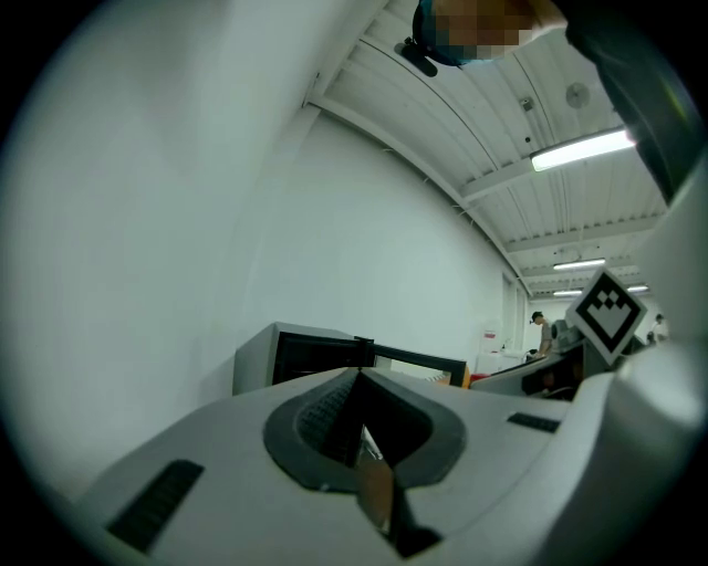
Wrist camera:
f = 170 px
Question: depth from camera for the spot at pixel column 311, row 278
Answer: 0.973 metres

Question: Please determine how far apart the spot at pixel column 340, row 270 and the spot at pixel column 297, row 254 are.
Answer: 0.291 metres

Question: depth check: the spot at pixel column 492, row 229 beyond the spot at pixel column 418, row 187? (Y/N)
Answer: Y

Question: The spot at pixel column 496, row 245 nearer to the lens than the spot at pixel column 297, row 254? (Y/N)
Answer: N

Question: Estimate the distance between the camera and the spot at pixel column 340, row 270.
Answer: 1.078 metres

Question: Say the depth of the spot at pixel column 381, row 332.
Answer: 1.196 metres

Question: What is the distance between the spot at pixel column 311, row 278 and the spot at pixel column 381, row 332, measured point to point?
Answer: 0.640 metres

